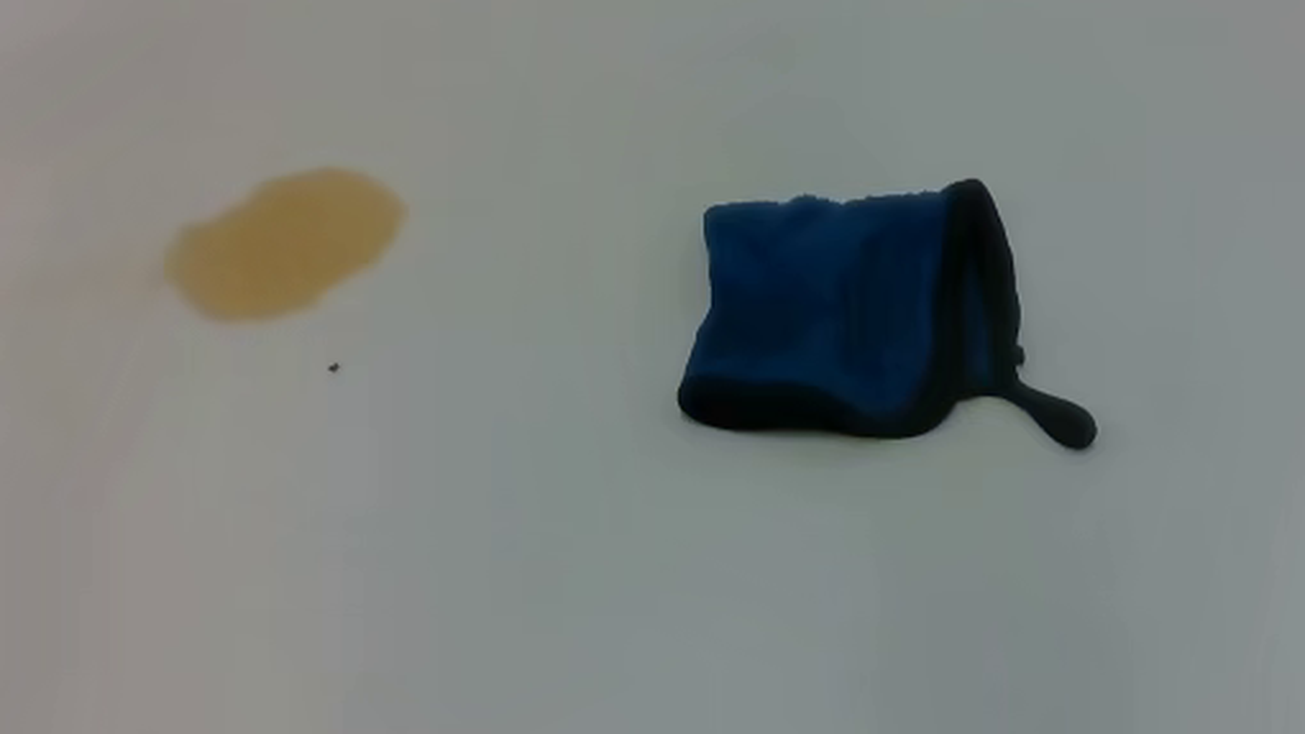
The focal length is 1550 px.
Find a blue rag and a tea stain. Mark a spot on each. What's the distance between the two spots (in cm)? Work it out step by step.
Blue rag: pixel (845, 315), depth ≈ 57.4 cm
Tea stain: pixel (285, 244), depth ≈ 61.9 cm
Difference in the image plane ≈ 22.3 cm
Depth difference = 61.9 − 57.4 = 4.5 cm
Total distance = √(difference in the image plane² + depth difference²) = √(22.3² + 4.5²) = 22.7 cm
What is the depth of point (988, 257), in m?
0.590
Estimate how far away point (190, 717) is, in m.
0.509
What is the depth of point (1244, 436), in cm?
56.0
